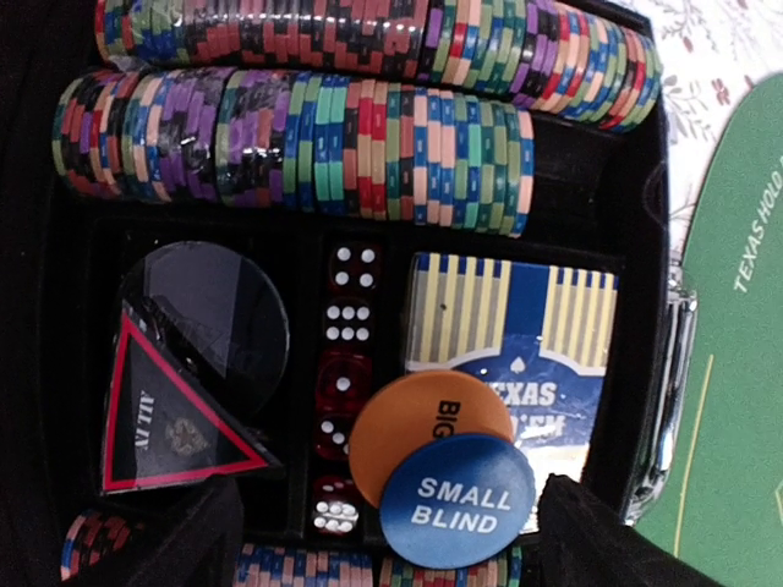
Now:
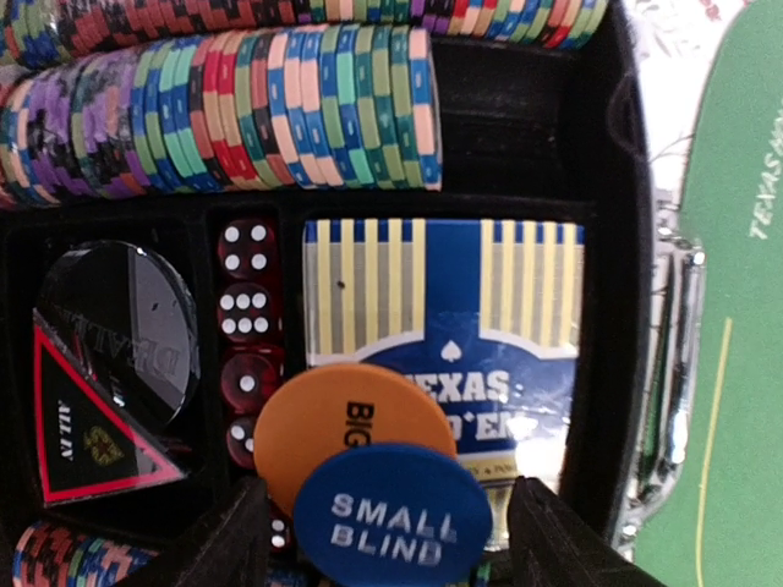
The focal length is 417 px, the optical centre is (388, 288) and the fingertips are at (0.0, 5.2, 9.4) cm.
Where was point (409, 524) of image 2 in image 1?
[476, 501]
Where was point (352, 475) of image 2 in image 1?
[439, 461]
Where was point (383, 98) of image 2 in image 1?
[501, 166]
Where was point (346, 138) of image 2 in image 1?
[469, 193]
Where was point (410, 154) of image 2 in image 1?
[511, 211]
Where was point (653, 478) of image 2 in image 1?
[646, 481]
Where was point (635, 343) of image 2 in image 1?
[650, 367]
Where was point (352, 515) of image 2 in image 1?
[434, 495]
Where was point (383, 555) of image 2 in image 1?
[452, 528]
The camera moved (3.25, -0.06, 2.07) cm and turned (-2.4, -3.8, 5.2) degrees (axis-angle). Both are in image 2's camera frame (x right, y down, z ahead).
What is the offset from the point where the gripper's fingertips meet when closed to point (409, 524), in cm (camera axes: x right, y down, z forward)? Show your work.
Same point in image 1: (476, 501)
Lens distortion: too large to triangulate
Estimated depth: about 8.6 cm
Right of the camera: about 0.5 cm
Down from the camera: about 5.5 cm
From the fingertips = (right, down, depth) - fingertips = (0.5, 5.5, 8.6) - (0.0, 5.2, 9.4) = (0.5, 0.3, -0.8) cm
Between the fingers? yes
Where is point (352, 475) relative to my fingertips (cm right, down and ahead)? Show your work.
Same point in image 1: (439, 461)
Lens distortion: small
With the camera's turn undone = (439, 461) rotated by (2.4, 3.8, -5.2) degrees = (481, 436)
Shift in x = 481 - 352 = 129 px
Pixels from centre = 481 - 388 = 93 px
Depth = (focal length * move right - pixels from centre * move ahead) / shift = (417 * 3.25 - 93 * 2.07) / 129 = (1355.25 - 192.51) / 129 = 1162.74 / 129 = 9.0 cm
Right of the camera: about -0.8 cm
Down from the camera: about 4.4 cm
From the fingertips = (right, down, depth) - fingertips = (-0.8, 4.4, 9.0) - (0.0, 5.2, 9.4) = (-0.8, -0.8, -0.4) cm
Between the fingers? yes
